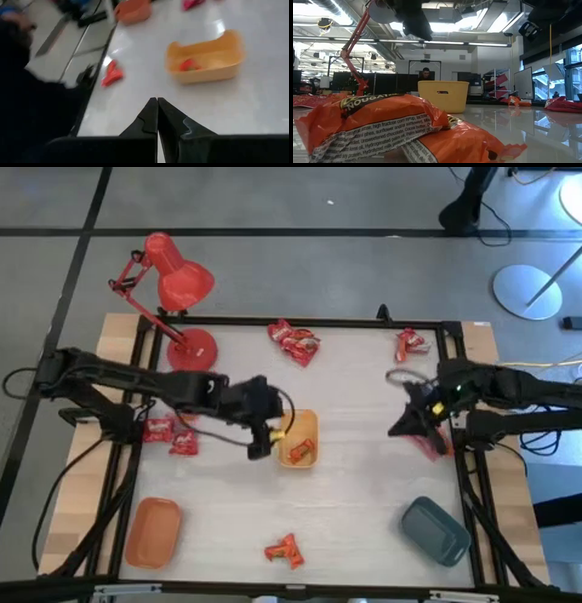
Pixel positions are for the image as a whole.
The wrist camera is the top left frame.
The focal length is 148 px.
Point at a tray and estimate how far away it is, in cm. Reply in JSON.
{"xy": [205, 56], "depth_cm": 36.9}
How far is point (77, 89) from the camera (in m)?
0.474
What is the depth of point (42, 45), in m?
2.416
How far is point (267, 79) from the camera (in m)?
0.286
